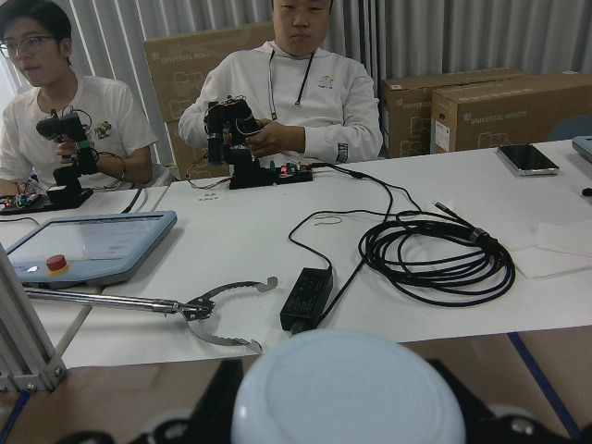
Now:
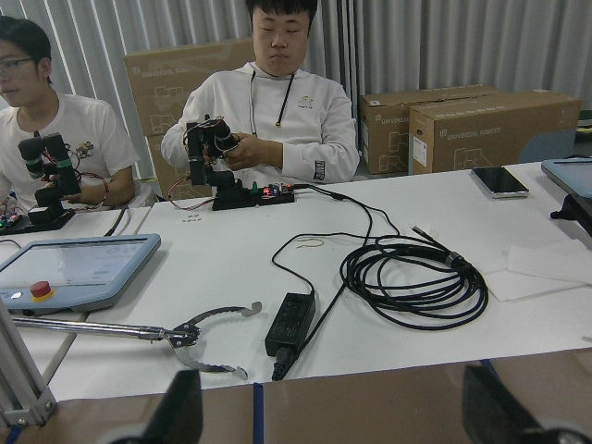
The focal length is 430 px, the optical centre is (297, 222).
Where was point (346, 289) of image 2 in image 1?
[365, 265]
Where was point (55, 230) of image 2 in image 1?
[72, 209]
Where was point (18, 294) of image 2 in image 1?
[35, 268]
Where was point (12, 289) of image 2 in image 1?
[29, 263]
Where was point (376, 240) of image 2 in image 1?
[396, 216]
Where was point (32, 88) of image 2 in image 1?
[51, 68]
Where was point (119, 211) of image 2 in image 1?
[136, 190]
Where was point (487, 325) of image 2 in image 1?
[513, 301]
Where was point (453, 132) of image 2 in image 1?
[477, 116]
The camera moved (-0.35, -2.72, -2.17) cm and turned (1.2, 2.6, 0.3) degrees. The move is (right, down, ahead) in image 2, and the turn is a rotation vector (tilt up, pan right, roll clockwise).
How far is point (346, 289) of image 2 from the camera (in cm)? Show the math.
Match in image 1: (365, 265)
Lens distortion: small
Corrected for the turn = (365, 265) rotated by (-1.2, -2.6, -0.3) degrees = (346, 274)
Disparity in y = 274 − 289 = -15 px
Pixels from centre = 274 − 222 = 52 px
Depth = (focal length × move down − pixels from centre × move ahead) ÷ disparity = (430 × (-2.72) − 52 × (-2.17)) ÷ (-15) = (-1169.6 − (-112.84)) ÷ (-15) = -1056.76 ÷ (-15) = 70.5 cm
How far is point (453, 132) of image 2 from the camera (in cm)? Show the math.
Match in image 1: (477, 116)
Lens distortion: small
Corrected for the turn = (477, 116) rotated by (-1.2, -2.6, -0.3) degrees = (453, 126)
Disparity in y = 126 − 132 = -6 px, too small to triangulate
Estimated depth ≈ 248.4 cm
